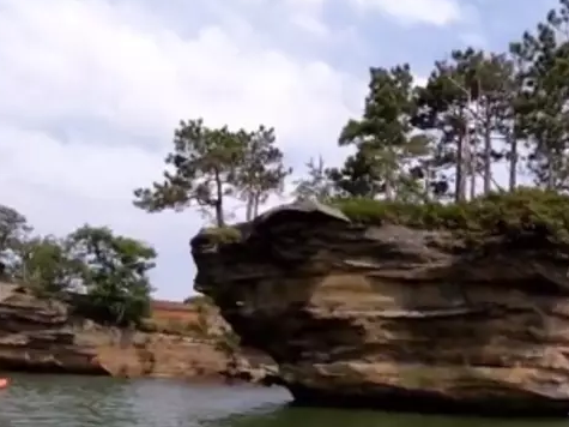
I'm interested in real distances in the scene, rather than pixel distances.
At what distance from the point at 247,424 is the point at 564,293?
13.2 m

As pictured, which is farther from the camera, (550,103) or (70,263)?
(70,263)

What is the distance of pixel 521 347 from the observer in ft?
96.3

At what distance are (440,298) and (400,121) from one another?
1490cm

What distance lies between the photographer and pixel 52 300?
55.0 m

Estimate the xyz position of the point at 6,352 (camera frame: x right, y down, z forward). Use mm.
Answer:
(-17696, 8955, 53338)

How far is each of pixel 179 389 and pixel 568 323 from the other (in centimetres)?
2437

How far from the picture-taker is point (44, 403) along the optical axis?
3014cm

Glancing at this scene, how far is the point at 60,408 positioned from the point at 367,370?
1126 centimetres

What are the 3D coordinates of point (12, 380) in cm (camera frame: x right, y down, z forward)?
(-1453, 906, 4462)

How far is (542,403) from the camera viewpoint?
97.8ft

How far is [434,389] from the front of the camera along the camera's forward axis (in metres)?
30.4

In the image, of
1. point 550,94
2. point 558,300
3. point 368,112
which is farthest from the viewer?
point 368,112

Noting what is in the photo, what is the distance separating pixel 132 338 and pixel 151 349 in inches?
70.8

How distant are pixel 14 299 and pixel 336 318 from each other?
2950 cm

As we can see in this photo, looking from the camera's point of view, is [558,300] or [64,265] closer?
[558,300]

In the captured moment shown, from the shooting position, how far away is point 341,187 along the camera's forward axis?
1865 inches

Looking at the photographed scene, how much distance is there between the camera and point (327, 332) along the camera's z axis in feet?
104

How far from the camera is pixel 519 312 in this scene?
1162 inches

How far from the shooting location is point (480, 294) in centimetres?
3000

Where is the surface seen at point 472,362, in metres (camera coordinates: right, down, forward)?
(7.24, 5.75, 29.87)

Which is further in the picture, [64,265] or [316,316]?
[64,265]

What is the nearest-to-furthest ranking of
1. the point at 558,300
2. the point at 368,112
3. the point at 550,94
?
1. the point at 558,300
2. the point at 550,94
3. the point at 368,112
